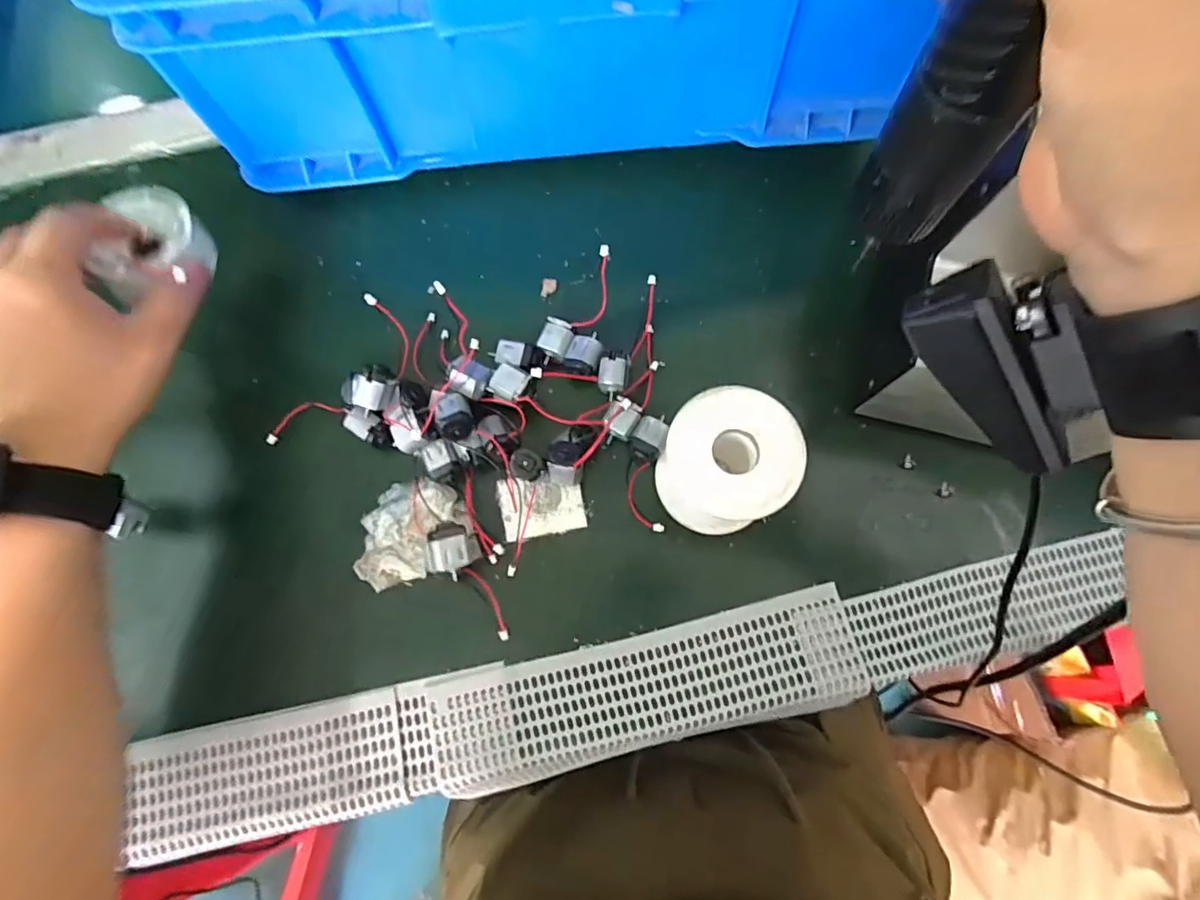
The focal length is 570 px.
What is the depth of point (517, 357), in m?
0.33
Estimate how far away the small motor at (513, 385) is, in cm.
31.9
